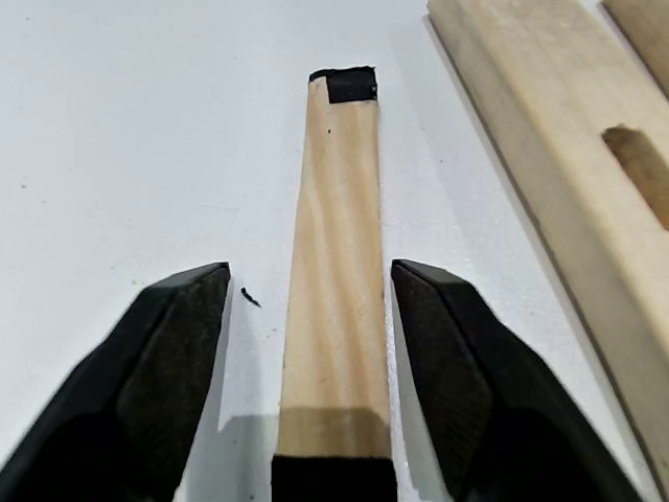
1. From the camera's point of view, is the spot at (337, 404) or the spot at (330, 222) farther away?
spot at (330, 222)
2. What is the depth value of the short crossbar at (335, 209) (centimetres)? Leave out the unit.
9.7
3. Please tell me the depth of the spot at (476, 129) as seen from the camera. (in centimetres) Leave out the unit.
12.3
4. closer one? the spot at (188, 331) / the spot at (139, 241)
spot at (188, 331)
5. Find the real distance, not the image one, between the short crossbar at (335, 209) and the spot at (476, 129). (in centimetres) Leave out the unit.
7.0
